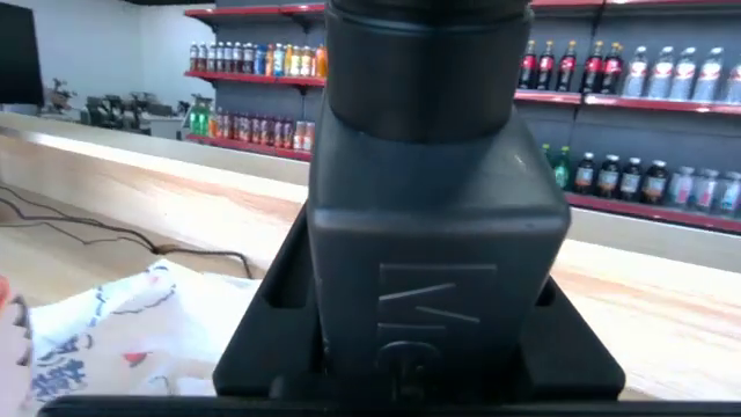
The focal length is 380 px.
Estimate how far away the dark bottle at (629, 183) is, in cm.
169.7
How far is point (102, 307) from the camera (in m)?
0.290
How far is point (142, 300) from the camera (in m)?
0.304
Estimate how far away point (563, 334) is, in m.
0.075
